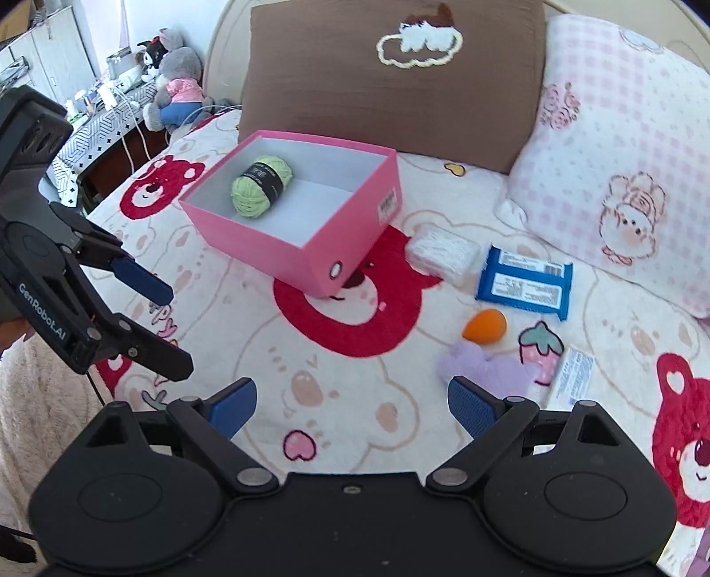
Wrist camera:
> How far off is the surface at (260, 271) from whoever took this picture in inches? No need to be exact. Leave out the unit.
18
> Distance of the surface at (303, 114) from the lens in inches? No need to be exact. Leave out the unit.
22
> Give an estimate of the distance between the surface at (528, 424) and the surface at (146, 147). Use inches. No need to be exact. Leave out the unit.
57
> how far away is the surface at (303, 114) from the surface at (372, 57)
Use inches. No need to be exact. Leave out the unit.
7
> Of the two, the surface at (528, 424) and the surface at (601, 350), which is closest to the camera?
surface at (528, 424)
